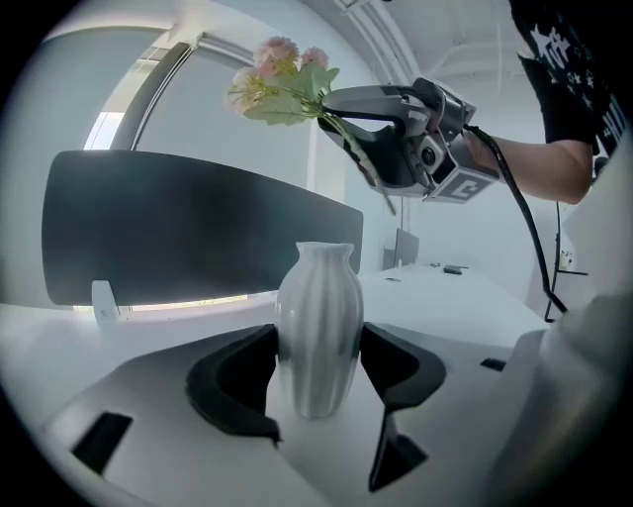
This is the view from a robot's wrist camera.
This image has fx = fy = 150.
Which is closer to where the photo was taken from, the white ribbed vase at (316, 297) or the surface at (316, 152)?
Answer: the white ribbed vase at (316, 297)
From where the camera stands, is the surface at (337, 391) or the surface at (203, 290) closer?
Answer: the surface at (337, 391)
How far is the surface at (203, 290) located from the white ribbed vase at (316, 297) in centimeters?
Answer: 23.6 centimeters
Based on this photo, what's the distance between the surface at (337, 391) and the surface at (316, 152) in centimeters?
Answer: 83.9 centimeters
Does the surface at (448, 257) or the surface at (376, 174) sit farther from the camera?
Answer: the surface at (448, 257)
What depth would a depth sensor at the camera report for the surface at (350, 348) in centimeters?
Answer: 7.4 centimeters
